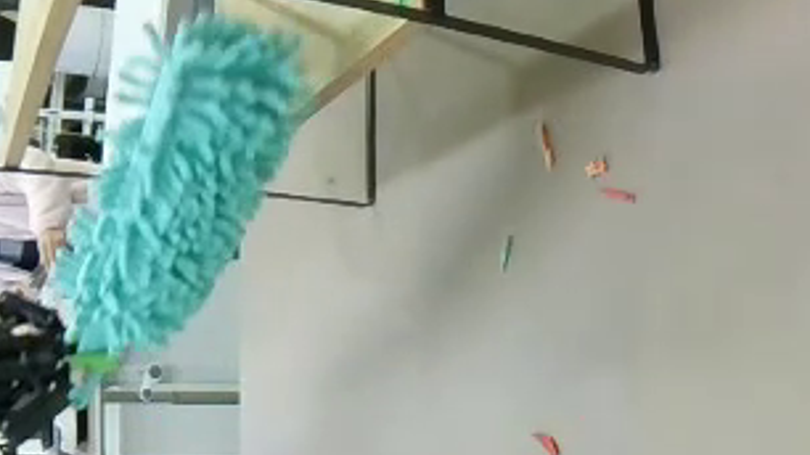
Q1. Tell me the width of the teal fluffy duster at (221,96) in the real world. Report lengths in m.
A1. 0.098 m

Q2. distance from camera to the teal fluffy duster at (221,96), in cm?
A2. 53.0 cm

